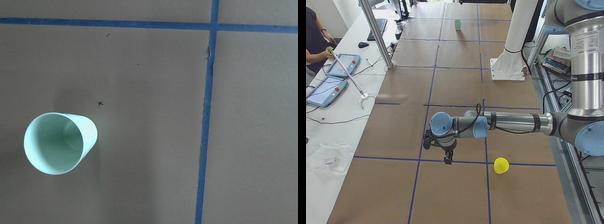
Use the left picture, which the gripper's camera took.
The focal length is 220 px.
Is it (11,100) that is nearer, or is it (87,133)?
(87,133)

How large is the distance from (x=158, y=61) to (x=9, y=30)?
9.64 inches

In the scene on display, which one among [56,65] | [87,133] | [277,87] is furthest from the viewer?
[56,65]

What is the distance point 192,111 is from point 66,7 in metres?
0.253

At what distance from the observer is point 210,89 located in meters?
0.323

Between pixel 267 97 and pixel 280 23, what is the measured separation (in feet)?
0.355

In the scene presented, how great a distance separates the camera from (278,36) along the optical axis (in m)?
0.311

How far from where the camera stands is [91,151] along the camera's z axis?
0.342m

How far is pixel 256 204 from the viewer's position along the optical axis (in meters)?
0.325

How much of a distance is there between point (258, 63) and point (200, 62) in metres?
0.084

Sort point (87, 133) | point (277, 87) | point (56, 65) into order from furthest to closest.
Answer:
point (56, 65)
point (277, 87)
point (87, 133)

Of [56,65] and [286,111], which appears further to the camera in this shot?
[56,65]

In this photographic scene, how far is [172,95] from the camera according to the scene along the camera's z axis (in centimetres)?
32.8

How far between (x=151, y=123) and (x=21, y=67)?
0.227m

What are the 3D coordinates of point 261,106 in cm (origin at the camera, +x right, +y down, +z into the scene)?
(16.6, -0.7, 31.8)

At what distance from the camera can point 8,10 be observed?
0.343 metres

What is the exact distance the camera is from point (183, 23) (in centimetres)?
32.1

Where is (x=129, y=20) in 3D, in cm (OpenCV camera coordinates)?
(-3.0, -13.8, 32.8)

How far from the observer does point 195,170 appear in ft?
1.083

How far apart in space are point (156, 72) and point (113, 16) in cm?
10.8

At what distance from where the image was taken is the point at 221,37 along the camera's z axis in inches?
12.52

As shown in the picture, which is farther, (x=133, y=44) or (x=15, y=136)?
(x=15, y=136)

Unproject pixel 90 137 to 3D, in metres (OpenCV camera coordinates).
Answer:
(-0.080, 0.035, 0.291)
